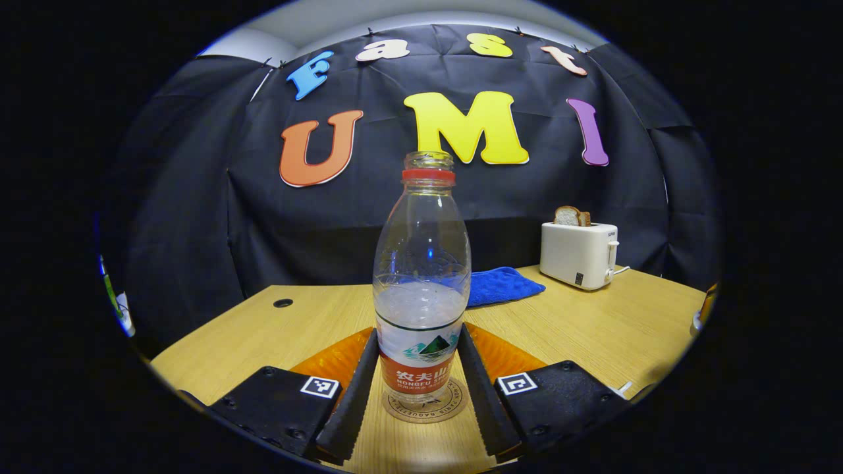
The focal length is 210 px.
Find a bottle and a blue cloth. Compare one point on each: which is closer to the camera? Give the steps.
Bottle: at (423, 255), depth ≈ 10.0 cm
Blue cloth: at (498, 285), depth ≈ 41.4 cm
Comparison: 10.0 < 41.4
Closer: bottle
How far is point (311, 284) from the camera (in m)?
0.57
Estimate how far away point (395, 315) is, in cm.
10.3
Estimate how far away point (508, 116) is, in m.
0.51
